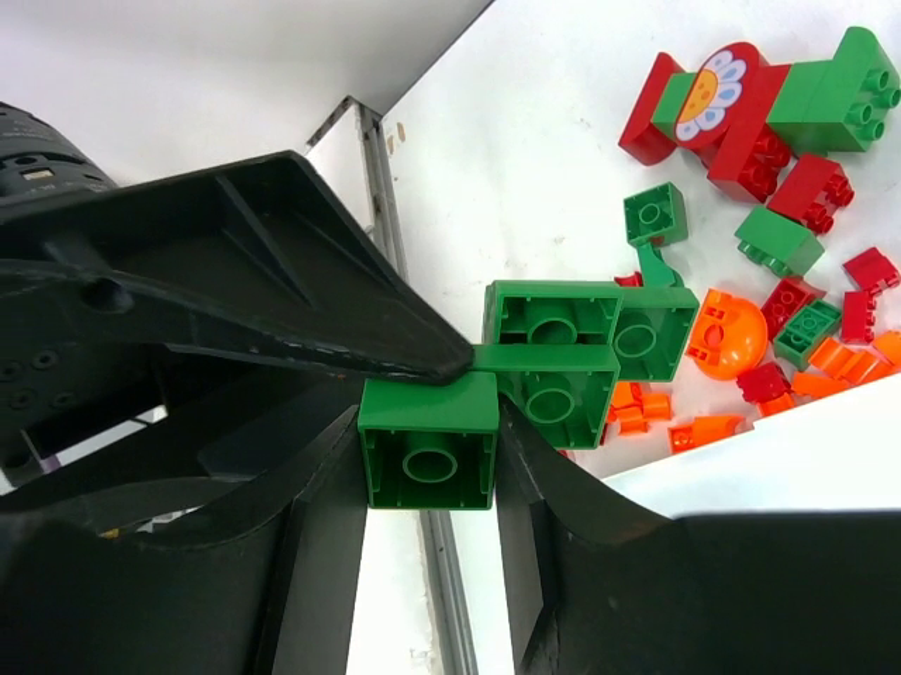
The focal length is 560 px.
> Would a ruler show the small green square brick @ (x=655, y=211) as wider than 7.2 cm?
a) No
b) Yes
a) No
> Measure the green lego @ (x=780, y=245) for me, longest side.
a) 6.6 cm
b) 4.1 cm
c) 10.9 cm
b) 4.1 cm
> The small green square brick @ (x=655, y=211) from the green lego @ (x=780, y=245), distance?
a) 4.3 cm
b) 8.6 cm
b) 8.6 cm
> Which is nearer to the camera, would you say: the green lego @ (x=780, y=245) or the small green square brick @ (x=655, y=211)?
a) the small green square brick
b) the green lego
b) the green lego
